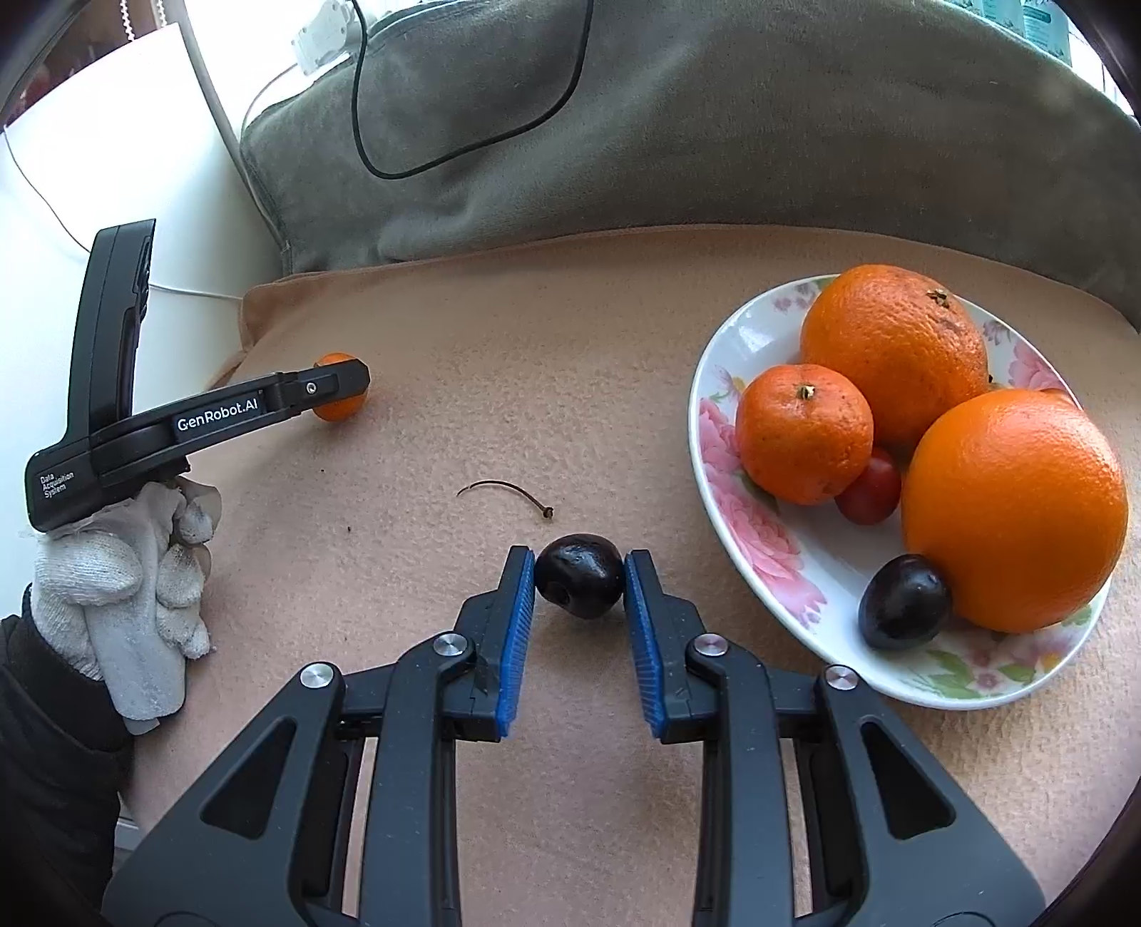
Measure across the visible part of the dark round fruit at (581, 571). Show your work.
True span ≈ 2.3 cm
Opposite edges: (561, 607), (602, 537)
Span in pixels = sqrt((602 - 561)^2 + (607 - 537)^2) = 81 px
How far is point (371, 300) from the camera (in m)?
0.309
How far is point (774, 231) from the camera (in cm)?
21.8
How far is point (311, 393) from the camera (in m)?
0.172
